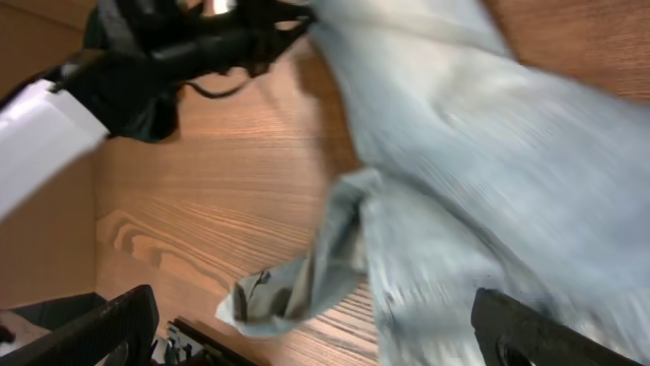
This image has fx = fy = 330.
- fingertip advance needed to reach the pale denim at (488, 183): 0.200 m
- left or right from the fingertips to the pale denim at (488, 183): Right
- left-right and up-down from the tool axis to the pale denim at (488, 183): 0.149 m to the right / 0.054 m down
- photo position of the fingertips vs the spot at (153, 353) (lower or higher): Higher
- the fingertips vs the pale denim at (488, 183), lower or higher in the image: Lower
